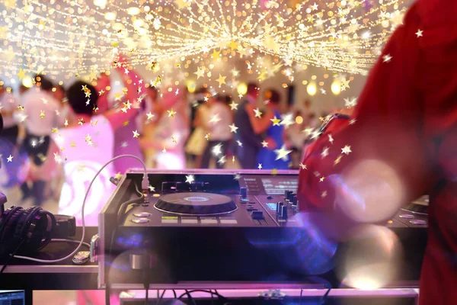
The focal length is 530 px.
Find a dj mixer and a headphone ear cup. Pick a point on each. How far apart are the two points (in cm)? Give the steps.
Dj mixer: at (215, 229), depth ≈ 102.2 cm
Headphone ear cup: at (26, 228), depth ≈ 111.5 cm
Offset across the image ≈ 40.2 cm
Depth offset = 111.5 − 102.2 = 9.3 cm
Distance = √(offset across the image² + depth offset²) = √(40.2² + 9.3²) = 41.3 cm
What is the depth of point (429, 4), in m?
0.787
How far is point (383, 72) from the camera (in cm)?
80.5
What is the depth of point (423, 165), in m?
0.808
